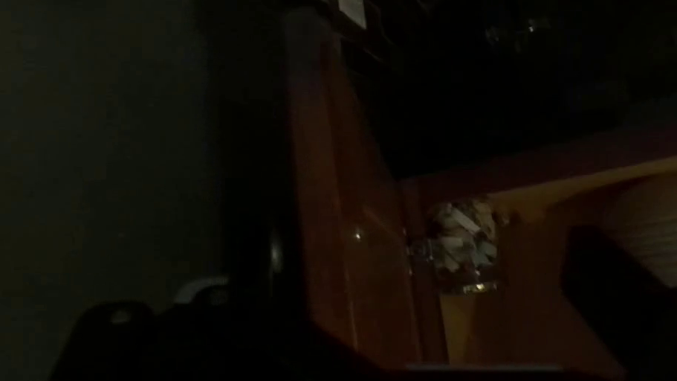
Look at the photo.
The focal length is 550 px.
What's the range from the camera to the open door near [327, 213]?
It's 215 millimeters away.
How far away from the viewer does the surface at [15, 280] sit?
The camera is 314 millimeters from the surface at [15, 280].
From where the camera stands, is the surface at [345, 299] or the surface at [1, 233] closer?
The surface at [345, 299] is nearer.
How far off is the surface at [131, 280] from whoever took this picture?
Somewhere near 383 millimeters.
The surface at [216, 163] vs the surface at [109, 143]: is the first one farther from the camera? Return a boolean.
true
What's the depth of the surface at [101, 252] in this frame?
Maybe 367 millimeters.
